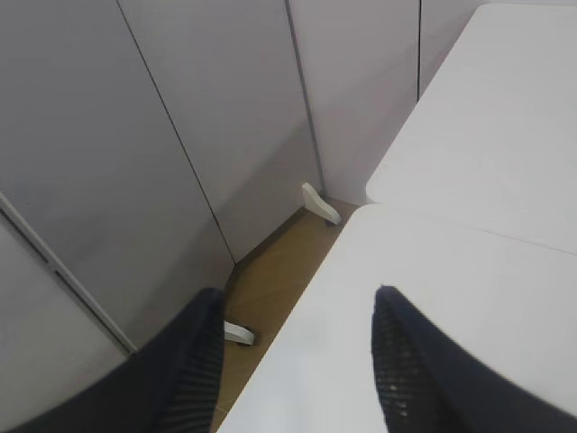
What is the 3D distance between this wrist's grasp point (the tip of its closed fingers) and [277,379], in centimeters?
29.6

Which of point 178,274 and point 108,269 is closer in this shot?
point 108,269

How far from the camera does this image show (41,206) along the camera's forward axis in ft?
2.331

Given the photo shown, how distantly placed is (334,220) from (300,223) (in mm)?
115

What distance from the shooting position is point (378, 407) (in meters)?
0.358

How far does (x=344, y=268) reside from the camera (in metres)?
0.461

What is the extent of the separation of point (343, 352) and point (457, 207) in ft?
0.696

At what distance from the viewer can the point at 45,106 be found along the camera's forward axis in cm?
69.5

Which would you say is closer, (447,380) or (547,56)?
(447,380)

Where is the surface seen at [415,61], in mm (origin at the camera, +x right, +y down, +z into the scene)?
(288, -321, 1026)

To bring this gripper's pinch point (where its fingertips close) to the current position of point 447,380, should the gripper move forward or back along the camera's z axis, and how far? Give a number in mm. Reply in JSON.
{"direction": "back", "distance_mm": 45}

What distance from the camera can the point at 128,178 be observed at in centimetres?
87.2

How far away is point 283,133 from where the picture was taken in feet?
4.062

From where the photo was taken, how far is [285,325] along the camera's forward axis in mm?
425

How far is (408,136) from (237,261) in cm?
82.0

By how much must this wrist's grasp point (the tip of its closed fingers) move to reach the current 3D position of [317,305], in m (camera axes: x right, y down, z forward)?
(0.025, 0.070, 0.313)

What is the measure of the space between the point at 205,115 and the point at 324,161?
1.685ft

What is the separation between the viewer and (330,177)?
1460mm

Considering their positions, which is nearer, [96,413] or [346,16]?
[96,413]

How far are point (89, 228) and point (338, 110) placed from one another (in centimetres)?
72.7

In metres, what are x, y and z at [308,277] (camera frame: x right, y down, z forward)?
(0.055, 0.222, 1.293)

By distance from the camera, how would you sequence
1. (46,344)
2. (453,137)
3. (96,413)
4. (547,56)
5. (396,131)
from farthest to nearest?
(396,131), (46,344), (547,56), (453,137), (96,413)

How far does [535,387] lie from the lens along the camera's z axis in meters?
0.347

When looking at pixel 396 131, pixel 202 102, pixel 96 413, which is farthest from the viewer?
pixel 396 131

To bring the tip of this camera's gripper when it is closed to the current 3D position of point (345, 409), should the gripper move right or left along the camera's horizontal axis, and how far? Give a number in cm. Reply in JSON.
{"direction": "right", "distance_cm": 4.3}

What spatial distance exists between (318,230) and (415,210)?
929mm

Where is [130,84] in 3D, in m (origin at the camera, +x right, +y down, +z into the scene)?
(-0.299, -0.219, 0.836)
